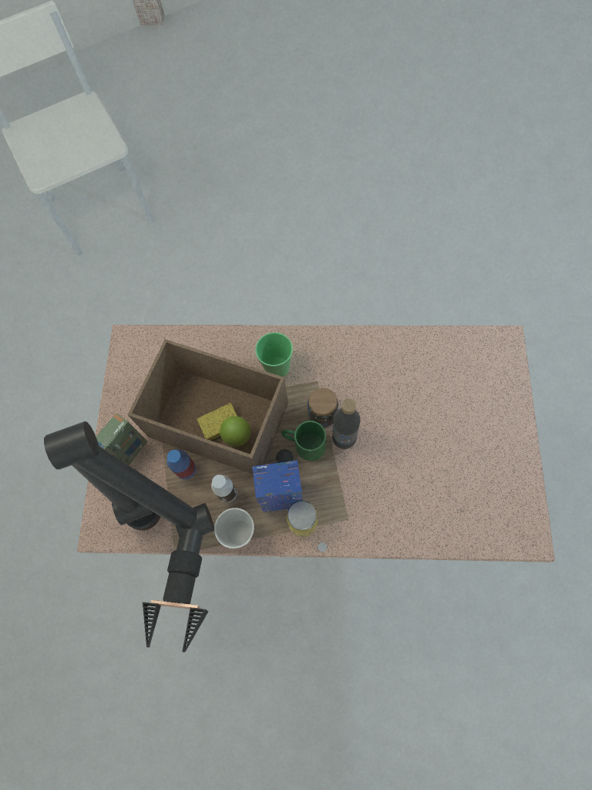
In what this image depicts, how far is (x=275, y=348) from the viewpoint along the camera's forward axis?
1453mm

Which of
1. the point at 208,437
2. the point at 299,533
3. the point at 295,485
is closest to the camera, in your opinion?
the point at 295,485

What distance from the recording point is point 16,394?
250.1 cm

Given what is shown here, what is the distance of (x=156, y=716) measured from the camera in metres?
2.024

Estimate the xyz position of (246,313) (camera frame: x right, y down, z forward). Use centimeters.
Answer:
(-22.8, -37.3, 260.5)

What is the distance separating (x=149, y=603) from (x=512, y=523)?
2.711ft

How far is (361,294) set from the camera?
262.0 cm

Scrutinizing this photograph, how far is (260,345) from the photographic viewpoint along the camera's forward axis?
1.406 metres

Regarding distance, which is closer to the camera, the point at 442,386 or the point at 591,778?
the point at 442,386

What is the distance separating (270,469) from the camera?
1.204 metres

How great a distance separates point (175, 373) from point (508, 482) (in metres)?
0.858

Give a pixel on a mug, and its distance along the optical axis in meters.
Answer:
[308,440], 1.403 meters

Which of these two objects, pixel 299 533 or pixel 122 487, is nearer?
pixel 122 487

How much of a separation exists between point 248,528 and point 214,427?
0.258 m

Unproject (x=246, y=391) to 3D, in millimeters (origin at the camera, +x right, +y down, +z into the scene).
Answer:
(-127, -9, 1451)

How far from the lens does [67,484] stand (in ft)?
7.691

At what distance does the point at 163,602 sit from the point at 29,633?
1.313 metres

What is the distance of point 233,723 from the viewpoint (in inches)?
79.03
